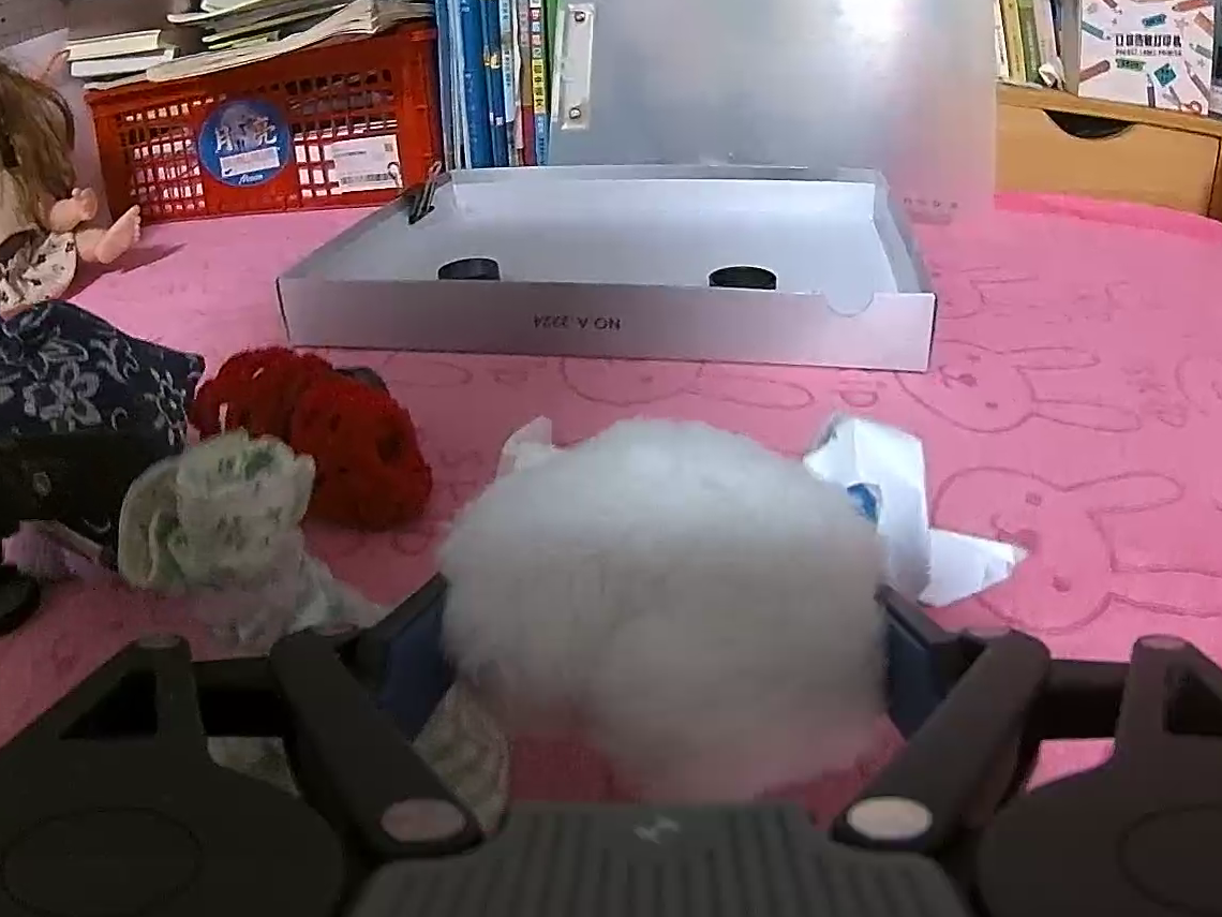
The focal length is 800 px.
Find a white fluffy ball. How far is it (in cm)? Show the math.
Pixel: (669, 575)
Endpoints: (443, 616), (879, 606)
Size in the image = √((879 - 443)² + (616 - 606)²) = 436 px
Physical size ≈ 6.7 cm
Depth = focal length · physical size / size in the image = 800 · 6.7 / 436 = 12.3 cm
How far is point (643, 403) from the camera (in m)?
0.31
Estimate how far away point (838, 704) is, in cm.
11.0
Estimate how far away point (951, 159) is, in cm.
50.1
